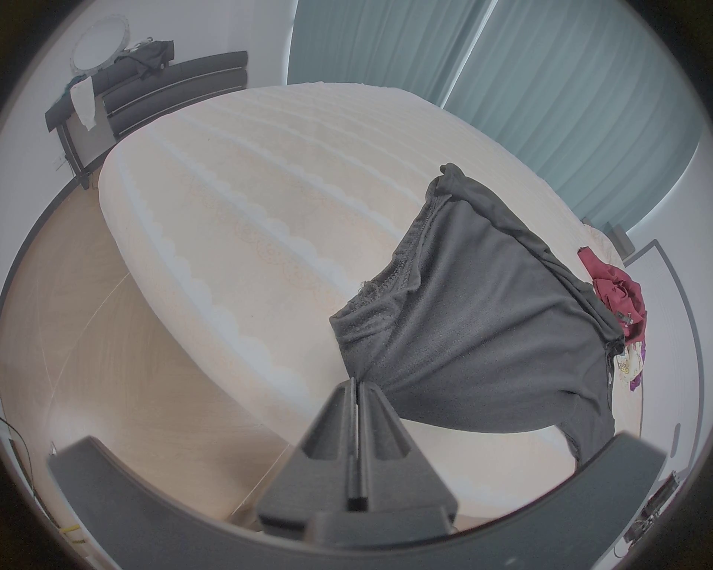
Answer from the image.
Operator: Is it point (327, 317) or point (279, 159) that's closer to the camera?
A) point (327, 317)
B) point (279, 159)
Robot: A
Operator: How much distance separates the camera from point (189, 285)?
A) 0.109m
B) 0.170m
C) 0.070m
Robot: A
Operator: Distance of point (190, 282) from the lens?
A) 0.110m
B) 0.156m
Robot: A
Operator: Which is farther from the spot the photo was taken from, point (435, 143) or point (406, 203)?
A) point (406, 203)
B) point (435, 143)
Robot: B
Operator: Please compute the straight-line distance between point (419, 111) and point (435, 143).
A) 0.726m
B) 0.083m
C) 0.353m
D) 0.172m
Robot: C
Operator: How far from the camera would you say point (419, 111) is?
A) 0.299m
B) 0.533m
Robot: B
